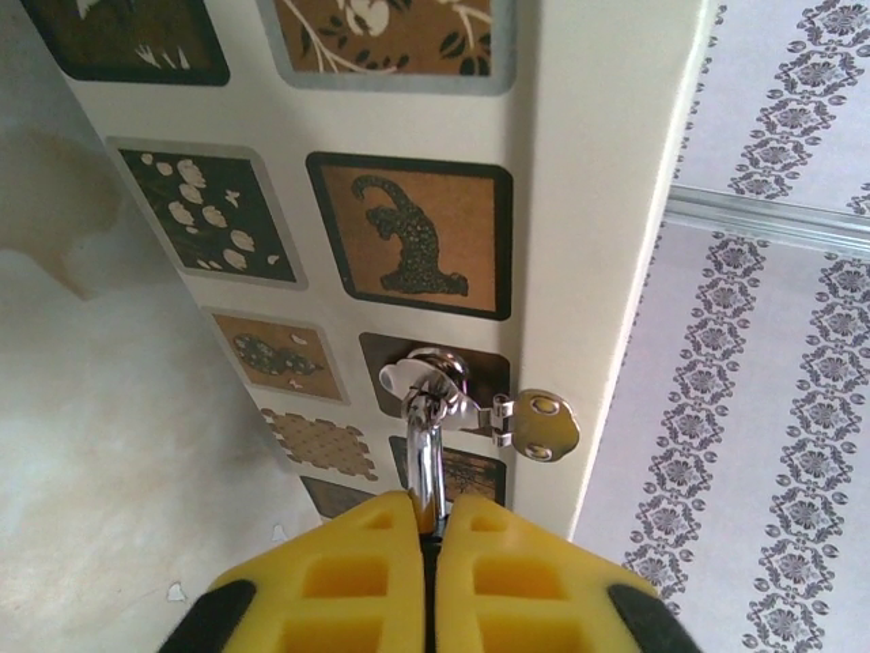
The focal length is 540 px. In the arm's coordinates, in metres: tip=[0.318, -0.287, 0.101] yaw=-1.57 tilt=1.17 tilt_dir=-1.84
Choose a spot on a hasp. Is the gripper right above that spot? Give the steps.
Hasp: pixel (537, 423)
Where the gripper would land: (88, 383)
Error right in the picture: about 0.022 m
Error up in the picture: about 0.010 m (measured parallel to the ground, though from here the point appears below the landing spot)
Picture right, in the arm's axes = (cos(yaw), sin(yaw)) = (cos(-1.57), sin(-1.57)) = (0.001, -1.000)
Picture up, in the arm's axes = (-sin(yaw), cos(yaw)) = (1.000, 0.001)
Move = error right * picture right + error up * picture up = 0.022 * (0.001, -1.000) + 0.010 * (1.000, 0.001) = (0.010, -0.022) m
Goal = tip + move = (0.318, -0.287) + (0.010, -0.022) = (0.328, -0.309) m
Distance to move = sqrt(0.010^2 + (-0.022)^2) = 0.024 m
Lined up (within 0.02 m)? 0.024 >= 0.02, so no
